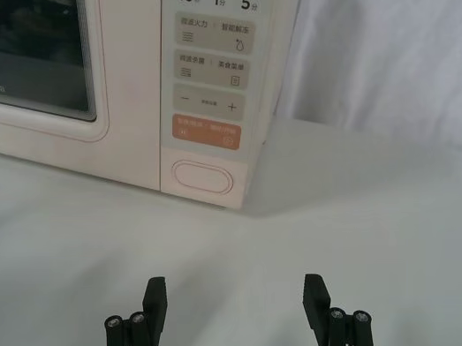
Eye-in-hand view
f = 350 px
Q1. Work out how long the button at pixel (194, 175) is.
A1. ~57 mm

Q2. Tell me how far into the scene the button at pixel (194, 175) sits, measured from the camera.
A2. ~322 mm

